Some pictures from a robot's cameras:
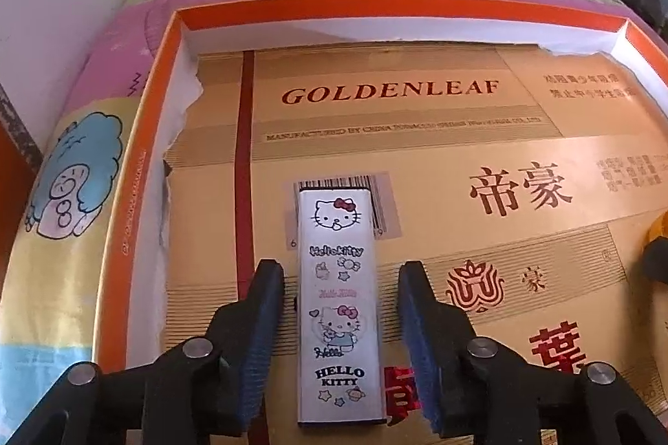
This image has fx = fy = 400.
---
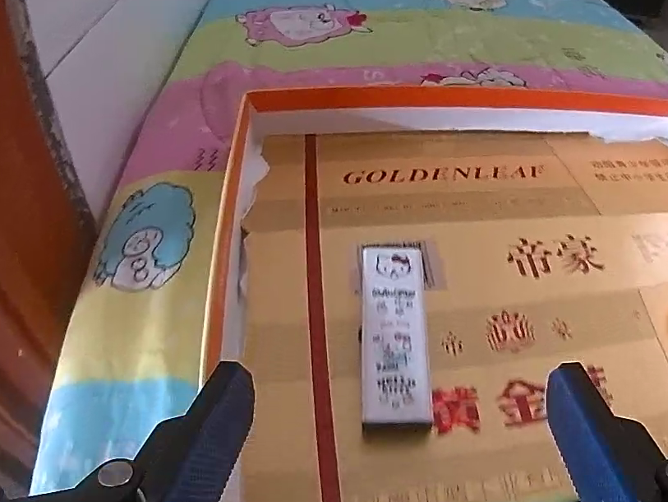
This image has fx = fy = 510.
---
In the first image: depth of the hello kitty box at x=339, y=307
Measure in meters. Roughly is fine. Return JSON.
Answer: {"value_m": 0.11}
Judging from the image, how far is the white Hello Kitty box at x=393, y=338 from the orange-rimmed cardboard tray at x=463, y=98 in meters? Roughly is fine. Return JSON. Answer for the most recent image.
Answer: {"value_m": 0.17}
